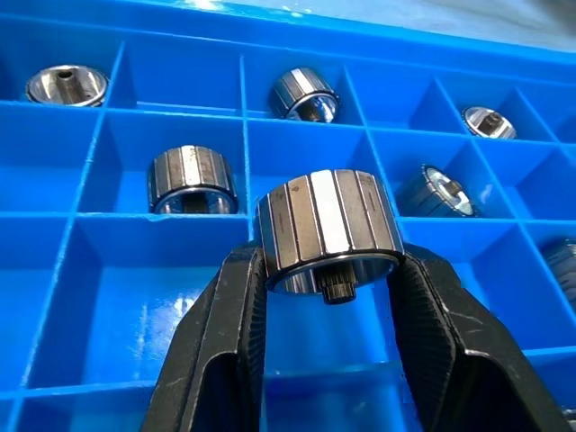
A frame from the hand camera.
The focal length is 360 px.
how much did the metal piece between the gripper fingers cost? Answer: i can't tell what it cost from a photo.
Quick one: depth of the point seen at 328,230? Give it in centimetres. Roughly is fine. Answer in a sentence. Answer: The depth is 8 cm.
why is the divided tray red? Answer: the divided tray is actually blue, not red.
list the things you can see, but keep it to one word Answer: parts
